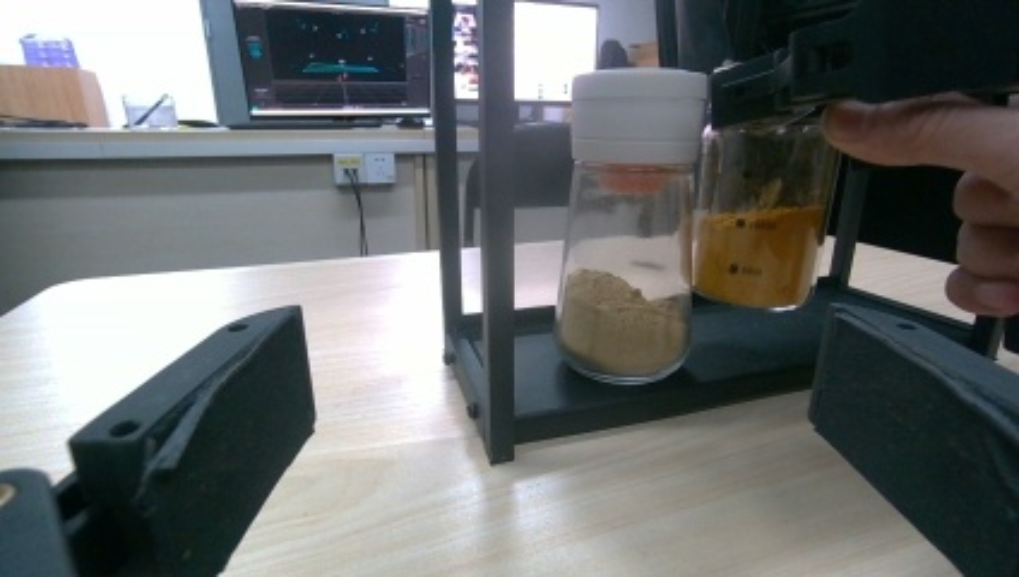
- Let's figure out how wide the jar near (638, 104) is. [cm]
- 6.7 cm
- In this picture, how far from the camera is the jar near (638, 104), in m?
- 0.253 m
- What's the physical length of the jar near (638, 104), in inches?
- 6.6 in
